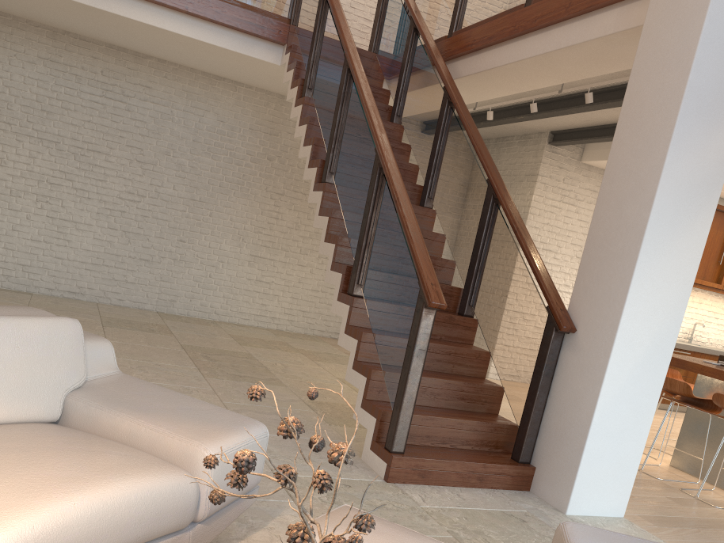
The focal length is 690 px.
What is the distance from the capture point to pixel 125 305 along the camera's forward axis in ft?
27.6

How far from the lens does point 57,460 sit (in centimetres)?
198

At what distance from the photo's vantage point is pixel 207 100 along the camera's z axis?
8.56 metres

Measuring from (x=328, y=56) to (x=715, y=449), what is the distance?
178 inches

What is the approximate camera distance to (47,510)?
1699 millimetres

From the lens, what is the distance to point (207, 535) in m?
2.33

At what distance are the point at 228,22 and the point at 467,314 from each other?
12.9 feet

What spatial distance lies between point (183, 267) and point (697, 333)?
7175 millimetres

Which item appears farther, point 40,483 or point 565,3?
point 565,3

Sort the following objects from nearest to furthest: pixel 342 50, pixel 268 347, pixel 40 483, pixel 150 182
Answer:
pixel 40 483 < pixel 342 50 < pixel 268 347 < pixel 150 182

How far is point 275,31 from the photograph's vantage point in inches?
286

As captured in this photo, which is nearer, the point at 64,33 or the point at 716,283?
the point at 64,33

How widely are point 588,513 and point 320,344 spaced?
5.11 metres

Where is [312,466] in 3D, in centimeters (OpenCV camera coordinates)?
(-9, 36, 125)

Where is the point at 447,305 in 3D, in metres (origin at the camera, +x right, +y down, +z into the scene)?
(0.64, 0.26, 5.20)

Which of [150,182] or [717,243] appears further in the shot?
[717,243]

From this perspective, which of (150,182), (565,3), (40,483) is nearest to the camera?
(40,483)

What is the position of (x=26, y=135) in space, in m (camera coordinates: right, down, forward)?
(-3.66, -1.45, 7.87)

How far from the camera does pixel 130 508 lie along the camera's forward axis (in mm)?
1924

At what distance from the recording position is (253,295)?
29.5 feet

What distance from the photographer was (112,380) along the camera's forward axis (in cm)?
276

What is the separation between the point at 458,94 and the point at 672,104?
231cm

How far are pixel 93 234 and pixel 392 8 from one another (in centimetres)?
413
